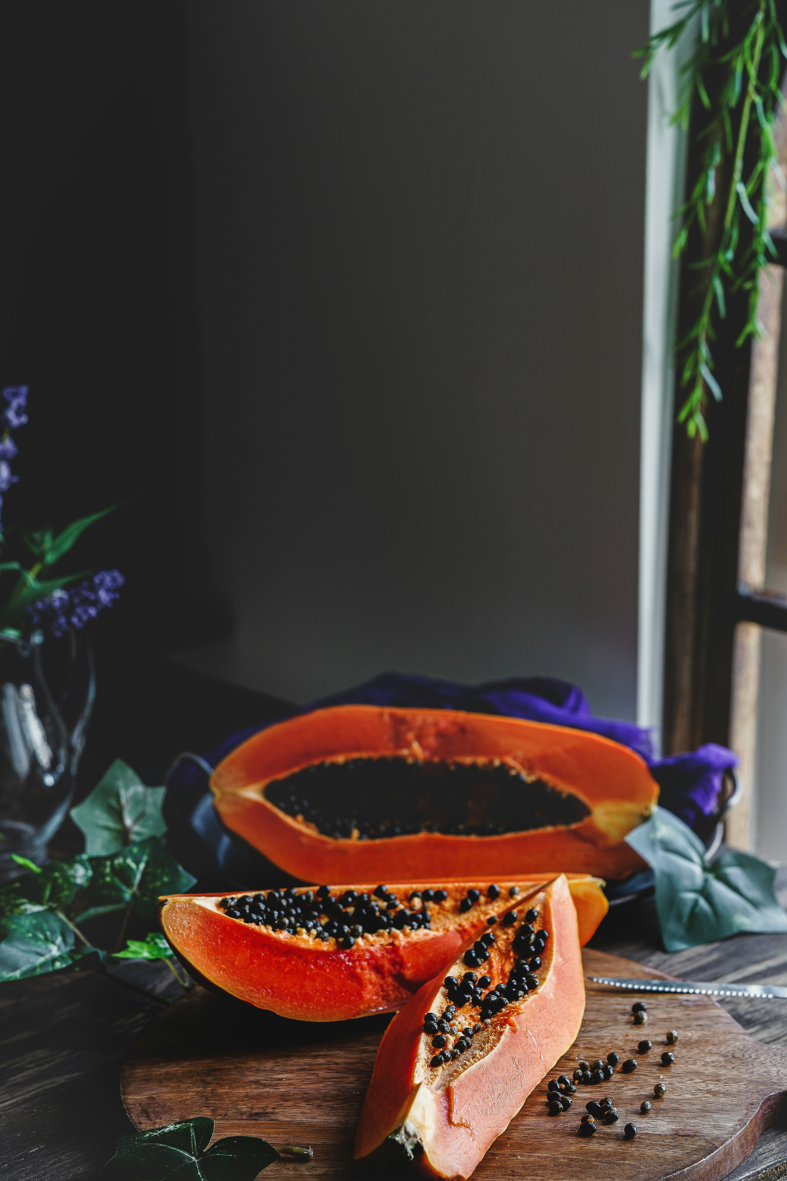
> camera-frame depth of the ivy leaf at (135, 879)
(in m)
0.971 m
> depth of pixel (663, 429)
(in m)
1.193 m
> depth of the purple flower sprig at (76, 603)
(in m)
1.053 m
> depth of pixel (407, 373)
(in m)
1.378 m
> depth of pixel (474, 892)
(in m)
0.935 m
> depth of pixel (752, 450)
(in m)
1.171 m
